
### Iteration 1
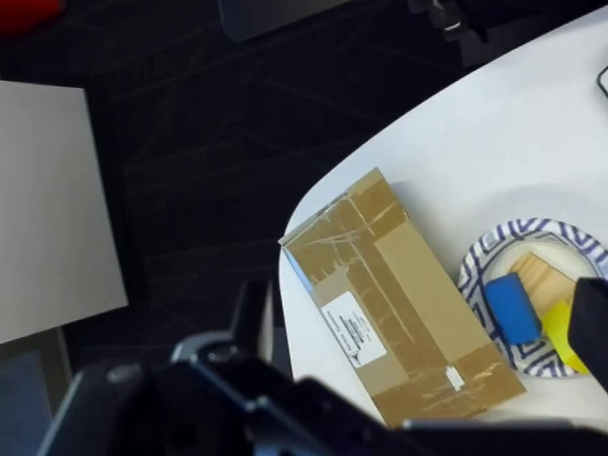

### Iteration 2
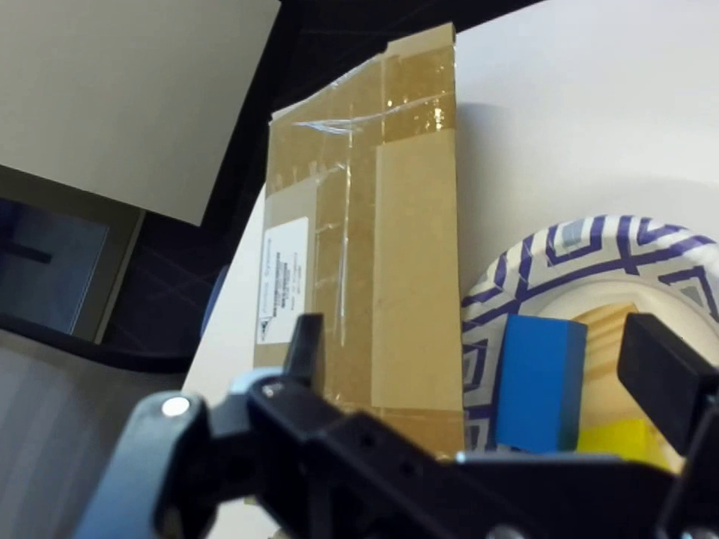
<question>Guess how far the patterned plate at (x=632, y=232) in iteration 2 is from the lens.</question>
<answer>Around 0.8 feet.</answer>
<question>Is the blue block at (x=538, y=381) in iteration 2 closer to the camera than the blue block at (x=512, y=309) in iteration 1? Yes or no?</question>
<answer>Yes.</answer>
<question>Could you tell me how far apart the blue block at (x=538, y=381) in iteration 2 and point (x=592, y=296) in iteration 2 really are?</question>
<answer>Around 0.2 feet.</answer>
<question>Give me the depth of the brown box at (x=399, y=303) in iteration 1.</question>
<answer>Around 1.8 feet.</answer>
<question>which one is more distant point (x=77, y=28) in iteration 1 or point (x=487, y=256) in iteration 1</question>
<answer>Point (x=77, y=28) in iteration 1.</answer>
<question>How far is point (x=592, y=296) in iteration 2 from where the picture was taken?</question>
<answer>Around 0.9 feet.</answer>
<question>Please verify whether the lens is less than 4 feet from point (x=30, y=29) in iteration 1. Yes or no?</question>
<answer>No.</answer>
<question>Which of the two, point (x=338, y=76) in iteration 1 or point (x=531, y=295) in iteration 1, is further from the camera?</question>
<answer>Point (x=338, y=76) in iteration 1.</answer>
